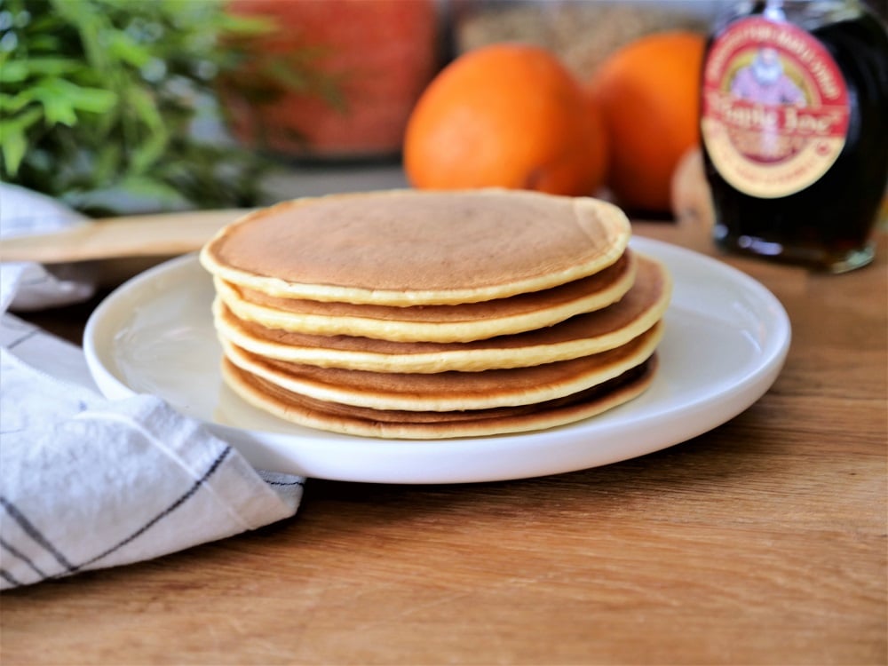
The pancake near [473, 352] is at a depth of 0.406m.
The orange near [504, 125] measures 0.091m across.
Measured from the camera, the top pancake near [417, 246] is 0.439m away.
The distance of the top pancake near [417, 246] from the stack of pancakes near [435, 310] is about 0.033m.
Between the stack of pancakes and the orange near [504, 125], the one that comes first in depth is the stack of pancakes.
